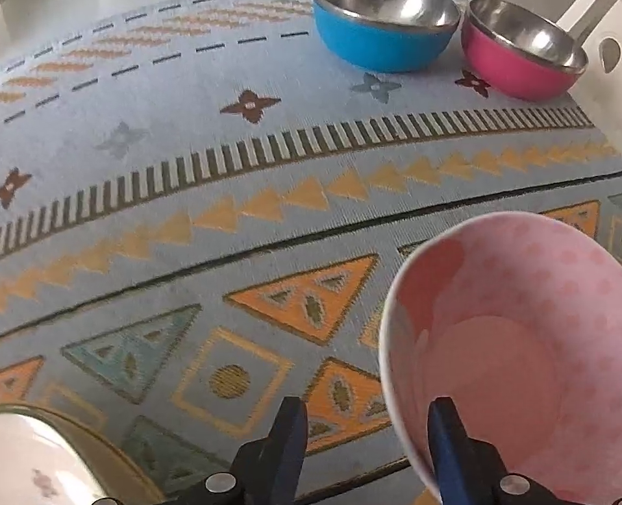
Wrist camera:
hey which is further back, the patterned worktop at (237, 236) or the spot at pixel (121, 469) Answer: the patterned worktop at (237, 236)
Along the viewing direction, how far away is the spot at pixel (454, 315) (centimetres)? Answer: 18.7cm
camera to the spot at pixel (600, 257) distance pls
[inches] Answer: 5.8in
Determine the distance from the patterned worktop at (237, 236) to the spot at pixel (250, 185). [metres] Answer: 0.038m
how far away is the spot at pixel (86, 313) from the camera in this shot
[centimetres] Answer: 19.8cm
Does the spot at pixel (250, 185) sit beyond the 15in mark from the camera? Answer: no
